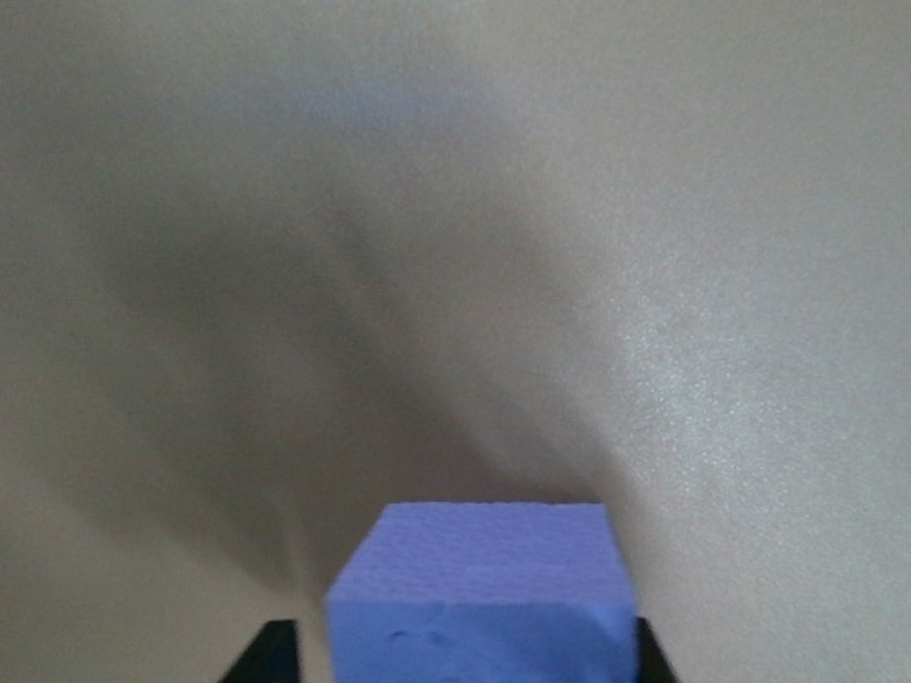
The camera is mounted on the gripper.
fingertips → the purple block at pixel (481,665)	4.9cm
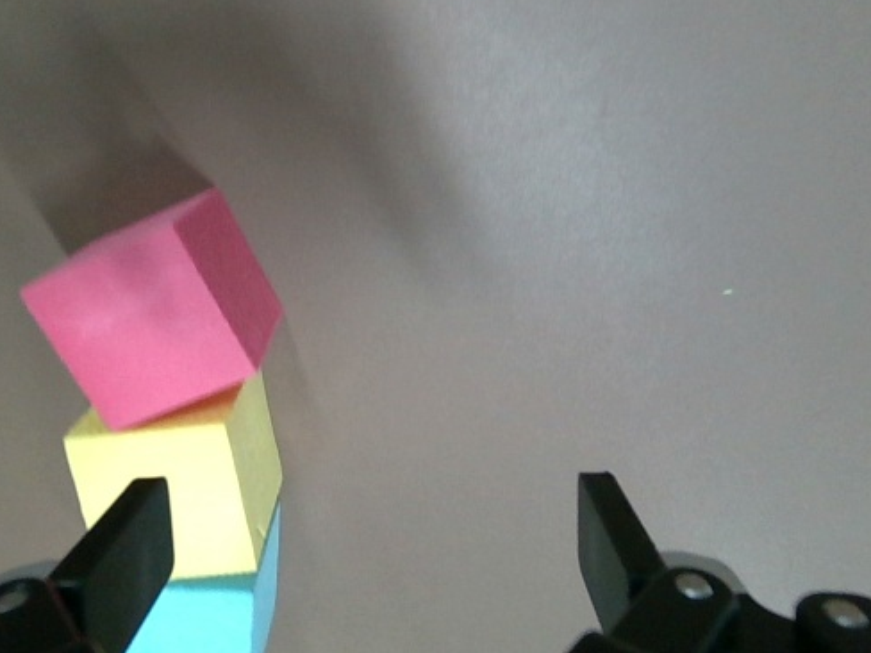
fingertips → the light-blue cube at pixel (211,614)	14.6cm
